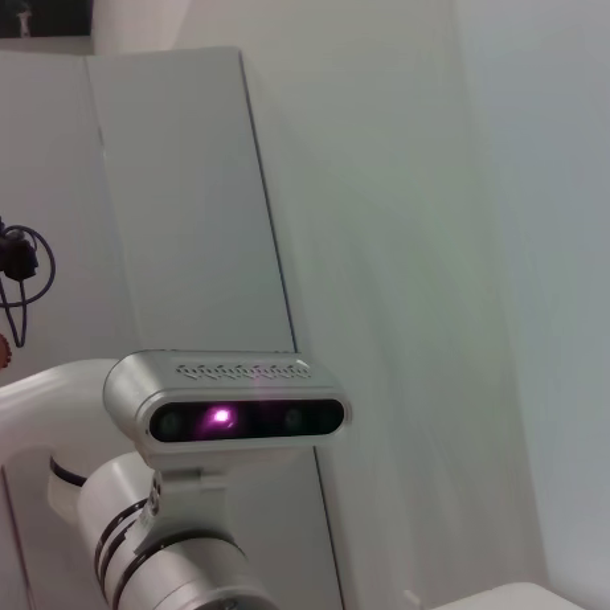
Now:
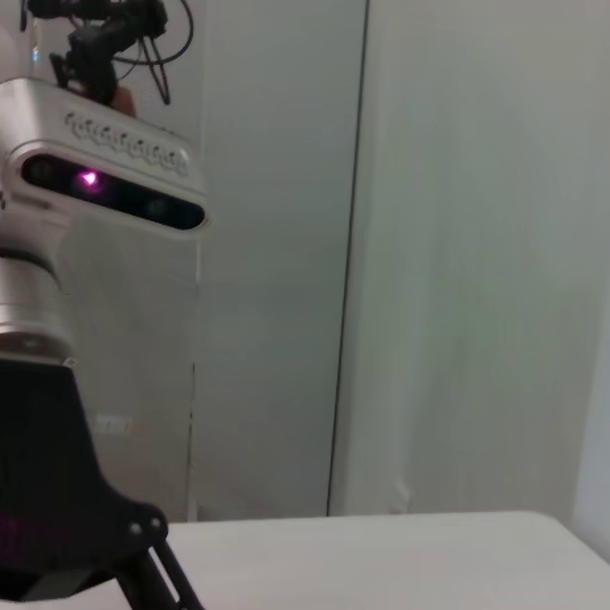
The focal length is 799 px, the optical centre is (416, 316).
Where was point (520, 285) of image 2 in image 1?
[457, 375]
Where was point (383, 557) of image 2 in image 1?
out of view
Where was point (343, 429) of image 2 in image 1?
[344, 552]
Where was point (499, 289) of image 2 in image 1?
[441, 383]
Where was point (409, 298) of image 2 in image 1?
[368, 411]
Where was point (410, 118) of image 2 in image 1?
[325, 250]
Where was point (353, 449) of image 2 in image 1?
[359, 569]
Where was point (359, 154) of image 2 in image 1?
[290, 292]
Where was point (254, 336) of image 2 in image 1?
[236, 488]
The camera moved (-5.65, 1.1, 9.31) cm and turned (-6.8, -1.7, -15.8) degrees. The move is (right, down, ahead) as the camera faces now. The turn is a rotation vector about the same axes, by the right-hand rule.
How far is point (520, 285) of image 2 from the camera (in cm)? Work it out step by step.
Match in image 1: (457, 375)
Lens distortion: small
Corrected for the turn = (457, 375) rotated by (6.8, 1.7, 15.8) degrees = (476, 293)
Parallax in x = 476 - 520 = -44 px
Pixels from centre = 476 - 416 = 60 px
Depth = (focal length * move right - pixels from centre * move ahead) / parallax = (799 * (-5.65) - 60 * 9.31) / (-44) = (-4514.35 - 558.6) / (-44) = -5072.95 / (-44) = 115.3 cm
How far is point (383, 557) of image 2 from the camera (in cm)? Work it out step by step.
Match in image 1: out of view, so can't triangulate
Depth ~ 71.5 cm
